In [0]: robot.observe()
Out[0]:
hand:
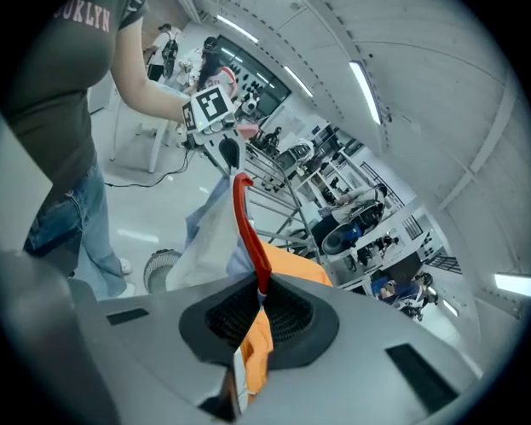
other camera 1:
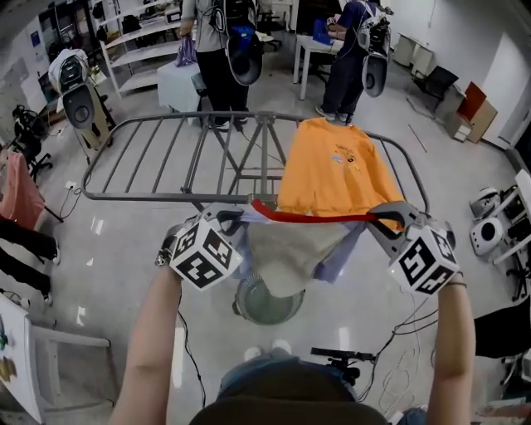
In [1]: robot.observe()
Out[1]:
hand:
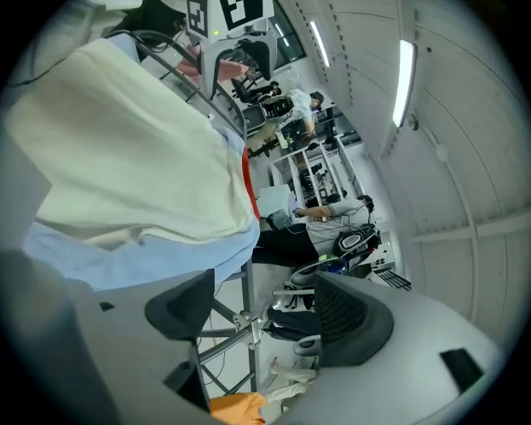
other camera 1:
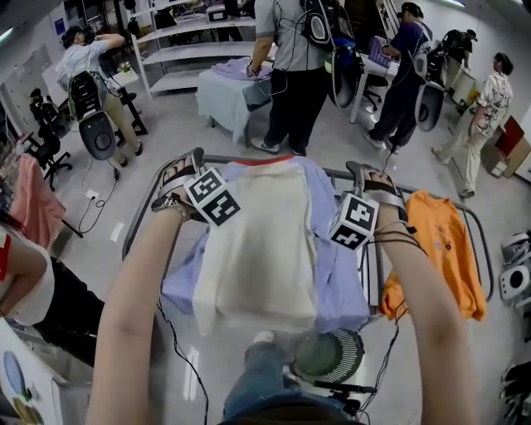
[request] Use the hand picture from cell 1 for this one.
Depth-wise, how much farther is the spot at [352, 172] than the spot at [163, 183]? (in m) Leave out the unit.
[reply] 2.04
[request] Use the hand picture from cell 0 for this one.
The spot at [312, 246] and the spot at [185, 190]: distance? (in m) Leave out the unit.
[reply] 1.45
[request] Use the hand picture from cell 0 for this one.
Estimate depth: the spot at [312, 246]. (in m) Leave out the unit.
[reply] 0.66
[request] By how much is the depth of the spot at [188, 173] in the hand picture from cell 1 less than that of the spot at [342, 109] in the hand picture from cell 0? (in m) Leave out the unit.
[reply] 2.51
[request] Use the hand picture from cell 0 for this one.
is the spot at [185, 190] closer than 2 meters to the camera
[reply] yes
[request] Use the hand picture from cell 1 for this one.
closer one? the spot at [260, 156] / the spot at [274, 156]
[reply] spot at [260, 156]
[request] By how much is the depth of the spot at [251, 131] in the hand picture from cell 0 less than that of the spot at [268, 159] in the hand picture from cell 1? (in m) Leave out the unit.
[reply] 1.61
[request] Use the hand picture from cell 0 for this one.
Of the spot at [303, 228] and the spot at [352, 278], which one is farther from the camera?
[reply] spot at [352, 278]
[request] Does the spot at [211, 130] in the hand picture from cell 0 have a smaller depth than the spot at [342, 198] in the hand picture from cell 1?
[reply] yes
